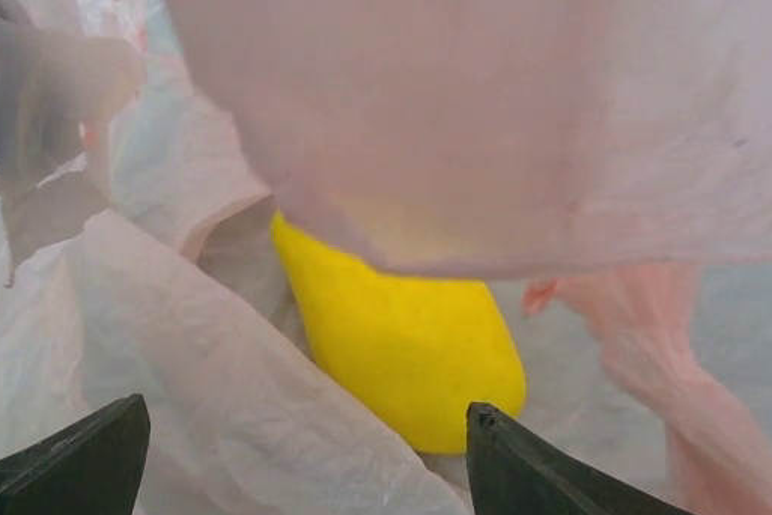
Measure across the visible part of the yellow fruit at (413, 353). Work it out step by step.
Physical size ~ 9.3 cm
Edge pixels: (301, 315), (525, 392)
Size in pixels = sqrt((525 - 301)**2 + (392 - 315)**2) = 237 px
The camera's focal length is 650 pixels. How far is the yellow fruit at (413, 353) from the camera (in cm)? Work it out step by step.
Depth = focal length * physical size / size in pixels = 650 * 9.3 / 237 = 25.5 cm
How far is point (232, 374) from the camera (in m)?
0.249
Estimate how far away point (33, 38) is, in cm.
8.3
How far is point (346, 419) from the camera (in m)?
0.240
